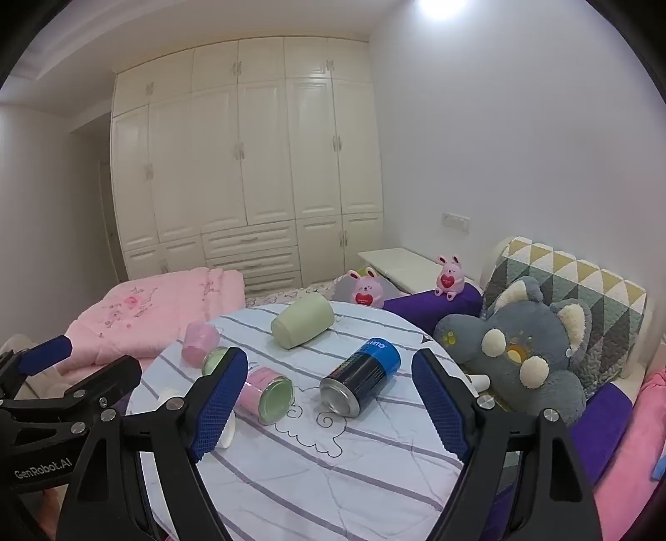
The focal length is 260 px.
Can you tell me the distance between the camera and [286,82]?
1.61 metres

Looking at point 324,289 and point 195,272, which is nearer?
point 195,272

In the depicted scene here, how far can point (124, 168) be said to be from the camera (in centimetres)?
148.3

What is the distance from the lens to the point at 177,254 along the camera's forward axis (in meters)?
1.87

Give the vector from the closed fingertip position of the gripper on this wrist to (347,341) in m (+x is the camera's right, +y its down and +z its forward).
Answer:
(0.033, 0.066, 0.334)

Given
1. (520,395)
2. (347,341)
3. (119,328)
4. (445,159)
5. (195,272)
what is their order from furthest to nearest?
1. (195,272)
2. (445,159)
3. (119,328)
4. (520,395)
5. (347,341)

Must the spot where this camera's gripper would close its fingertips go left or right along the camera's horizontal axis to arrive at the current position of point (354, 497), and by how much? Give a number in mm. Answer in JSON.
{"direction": "right", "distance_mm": 25}

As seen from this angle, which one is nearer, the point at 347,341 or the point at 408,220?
the point at 347,341

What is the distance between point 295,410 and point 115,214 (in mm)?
2337

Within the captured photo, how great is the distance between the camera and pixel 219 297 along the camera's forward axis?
123.7cm

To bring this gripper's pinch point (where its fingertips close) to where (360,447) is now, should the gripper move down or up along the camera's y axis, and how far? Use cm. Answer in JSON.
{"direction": "down", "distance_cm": 15.0}

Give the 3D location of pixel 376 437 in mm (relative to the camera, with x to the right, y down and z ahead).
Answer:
(57, 180, 264)

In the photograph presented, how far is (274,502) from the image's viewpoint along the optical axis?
0.605 ft

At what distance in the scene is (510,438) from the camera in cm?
5.5

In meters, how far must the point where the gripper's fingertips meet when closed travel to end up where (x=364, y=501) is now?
0.19

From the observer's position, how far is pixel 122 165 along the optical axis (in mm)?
1468

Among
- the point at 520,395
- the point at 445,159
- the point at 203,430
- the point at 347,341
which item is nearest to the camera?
the point at 203,430

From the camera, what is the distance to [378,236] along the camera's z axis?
228.2cm

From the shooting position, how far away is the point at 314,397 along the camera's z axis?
33.9cm

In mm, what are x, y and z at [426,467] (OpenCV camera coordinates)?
(106, 197, 213)

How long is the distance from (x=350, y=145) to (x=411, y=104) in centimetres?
66.8

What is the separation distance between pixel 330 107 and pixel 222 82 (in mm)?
947

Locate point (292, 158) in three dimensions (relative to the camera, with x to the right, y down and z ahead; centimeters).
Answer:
(-28.9, -101.4, 187.3)

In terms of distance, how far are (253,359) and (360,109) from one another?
2.22 metres

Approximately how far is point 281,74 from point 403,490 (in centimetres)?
244.4

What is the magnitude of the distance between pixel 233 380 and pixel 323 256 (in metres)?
2.14

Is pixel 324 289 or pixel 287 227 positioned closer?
pixel 324 289
